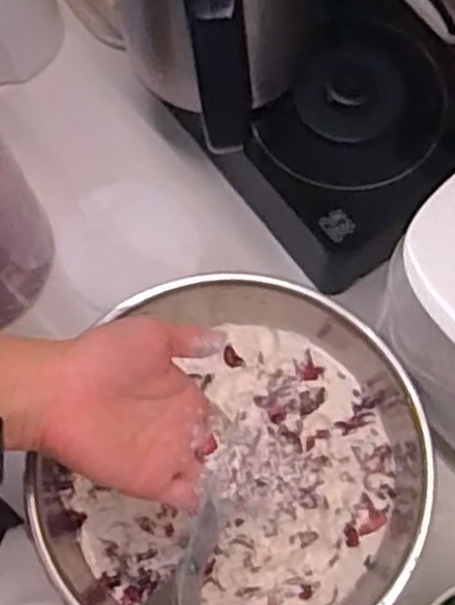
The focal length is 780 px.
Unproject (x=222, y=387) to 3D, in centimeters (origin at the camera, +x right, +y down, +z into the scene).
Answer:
(-0.3, 6.3, 57.2)

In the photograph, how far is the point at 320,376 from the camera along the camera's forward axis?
57.1 centimetres

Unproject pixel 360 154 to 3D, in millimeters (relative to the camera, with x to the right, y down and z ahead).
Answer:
(112, -124, 664)

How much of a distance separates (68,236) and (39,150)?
8.8 cm

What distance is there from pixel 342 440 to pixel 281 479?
0.176 feet

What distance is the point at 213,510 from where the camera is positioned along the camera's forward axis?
1.479ft

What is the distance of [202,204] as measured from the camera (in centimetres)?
65.1

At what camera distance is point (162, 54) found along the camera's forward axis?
22.58 inches

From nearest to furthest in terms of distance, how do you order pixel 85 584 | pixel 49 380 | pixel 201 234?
pixel 49 380 → pixel 85 584 → pixel 201 234

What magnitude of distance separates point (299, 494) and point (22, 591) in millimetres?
208

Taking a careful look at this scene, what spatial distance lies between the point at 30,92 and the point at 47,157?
0.068 metres

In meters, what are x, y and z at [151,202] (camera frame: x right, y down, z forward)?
(-0.062, -0.081, 0.654)

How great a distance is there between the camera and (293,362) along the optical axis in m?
0.577

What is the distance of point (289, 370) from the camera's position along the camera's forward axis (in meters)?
0.576

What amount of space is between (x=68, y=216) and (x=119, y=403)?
27.4cm

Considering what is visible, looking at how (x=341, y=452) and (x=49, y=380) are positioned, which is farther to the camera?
(x=341, y=452)

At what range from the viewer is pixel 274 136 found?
62.5 cm

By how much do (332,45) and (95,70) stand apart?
0.693 feet

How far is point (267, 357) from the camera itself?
22.81 inches

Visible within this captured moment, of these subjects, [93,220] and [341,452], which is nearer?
[341,452]

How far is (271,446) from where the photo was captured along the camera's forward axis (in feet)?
1.799

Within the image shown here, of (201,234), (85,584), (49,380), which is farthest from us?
(201,234)
